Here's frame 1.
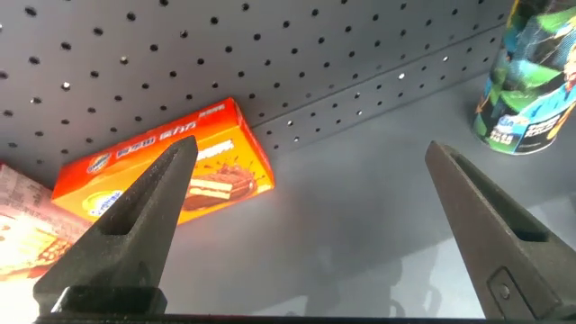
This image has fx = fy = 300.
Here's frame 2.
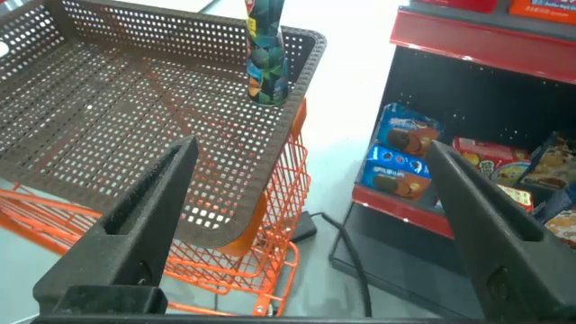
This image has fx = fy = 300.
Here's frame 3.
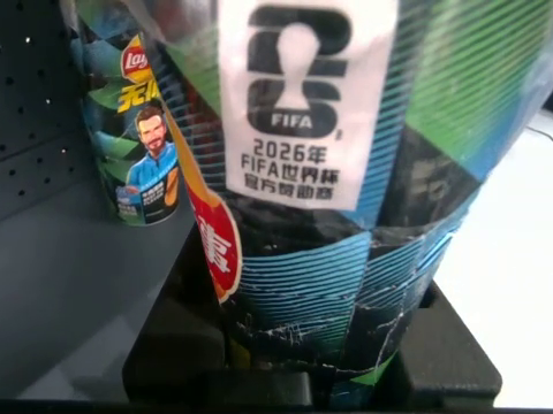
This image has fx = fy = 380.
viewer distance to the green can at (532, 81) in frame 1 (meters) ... 0.21
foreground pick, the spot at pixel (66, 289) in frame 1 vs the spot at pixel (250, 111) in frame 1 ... spot at pixel (66, 289) in frame 1
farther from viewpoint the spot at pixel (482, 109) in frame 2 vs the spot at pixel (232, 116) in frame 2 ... spot at pixel (482, 109) in frame 2
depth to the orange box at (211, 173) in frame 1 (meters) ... 0.27
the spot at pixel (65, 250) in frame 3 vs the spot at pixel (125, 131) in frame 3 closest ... spot at pixel (125, 131) in frame 3
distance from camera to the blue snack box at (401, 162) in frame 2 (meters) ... 0.60
